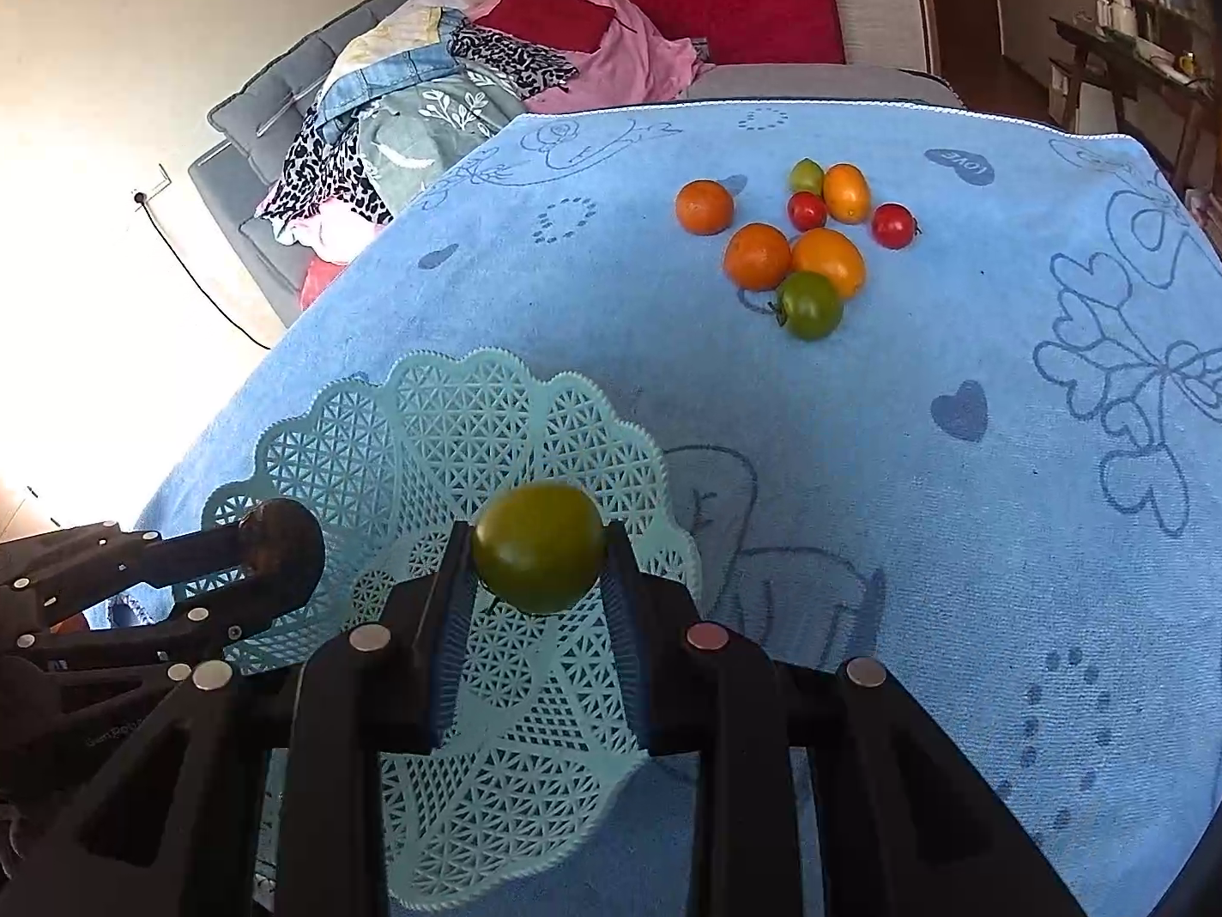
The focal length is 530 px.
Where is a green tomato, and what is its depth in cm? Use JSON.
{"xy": [538, 546], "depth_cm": 10.7}
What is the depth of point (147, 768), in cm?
4.3
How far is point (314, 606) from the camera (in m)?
0.215
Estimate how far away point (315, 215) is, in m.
1.359
